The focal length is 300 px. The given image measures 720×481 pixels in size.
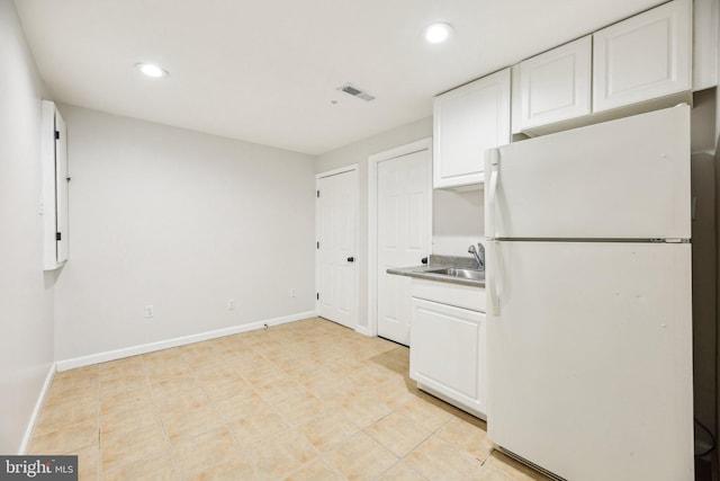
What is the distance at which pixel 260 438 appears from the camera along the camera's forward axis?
181cm

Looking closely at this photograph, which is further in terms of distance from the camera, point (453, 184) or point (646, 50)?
point (453, 184)

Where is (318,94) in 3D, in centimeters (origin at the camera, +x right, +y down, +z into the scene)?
(-34, -122, 253)

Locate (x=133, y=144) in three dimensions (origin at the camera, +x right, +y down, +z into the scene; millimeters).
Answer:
(-2284, -963, 3049)

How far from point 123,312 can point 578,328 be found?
3.73 m

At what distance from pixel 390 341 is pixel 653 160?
2.78 m

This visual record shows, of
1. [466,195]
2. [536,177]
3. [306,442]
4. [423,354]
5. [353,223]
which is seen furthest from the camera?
[353,223]

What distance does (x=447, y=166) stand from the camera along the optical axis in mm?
2373

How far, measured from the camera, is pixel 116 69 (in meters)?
2.16

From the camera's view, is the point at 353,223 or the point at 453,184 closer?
the point at 453,184

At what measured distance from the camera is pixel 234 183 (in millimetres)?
3709

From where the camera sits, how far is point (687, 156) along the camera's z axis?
115cm

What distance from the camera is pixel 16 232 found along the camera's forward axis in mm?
1549

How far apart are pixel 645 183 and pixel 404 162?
89.1 inches

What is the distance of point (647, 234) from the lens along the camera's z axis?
1.21 m

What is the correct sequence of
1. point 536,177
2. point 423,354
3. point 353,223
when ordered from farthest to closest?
point 353,223
point 423,354
point 536,177

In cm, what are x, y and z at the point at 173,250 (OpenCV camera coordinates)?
(-203, 11, 330)

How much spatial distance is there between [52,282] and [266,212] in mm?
2105

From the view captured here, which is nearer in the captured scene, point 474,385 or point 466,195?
point 474,385

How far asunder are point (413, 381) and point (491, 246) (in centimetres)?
143

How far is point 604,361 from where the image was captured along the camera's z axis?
4.28 feet

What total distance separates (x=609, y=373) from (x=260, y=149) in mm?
3941

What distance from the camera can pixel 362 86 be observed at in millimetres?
2385
